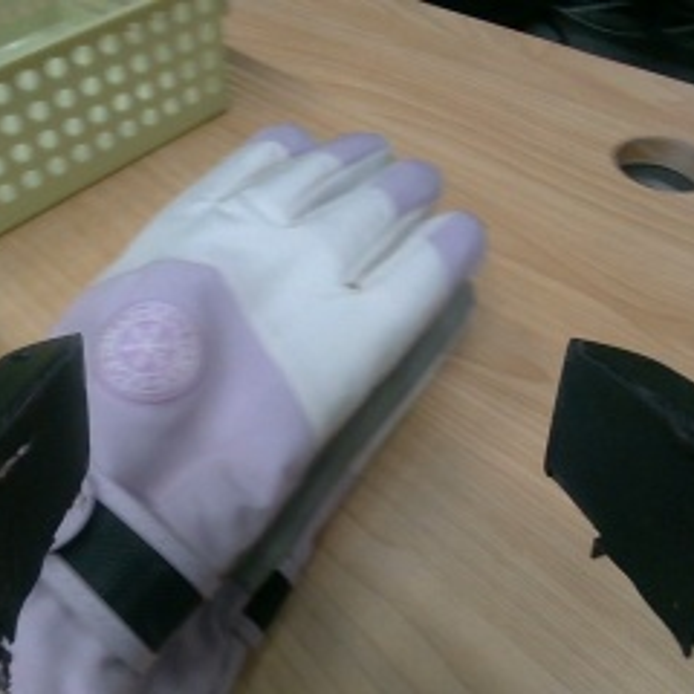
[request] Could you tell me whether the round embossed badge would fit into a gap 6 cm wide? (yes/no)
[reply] Yes
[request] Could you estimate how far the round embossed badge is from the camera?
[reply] 16.5 cm
